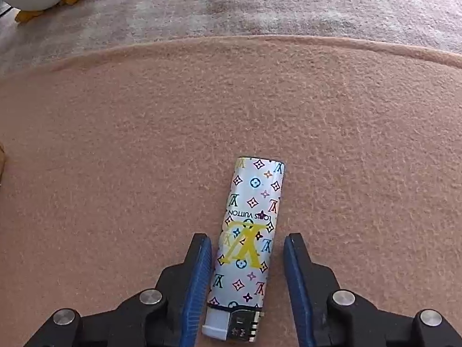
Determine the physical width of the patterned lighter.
2.2 cm.

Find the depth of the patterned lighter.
12.0 cm.

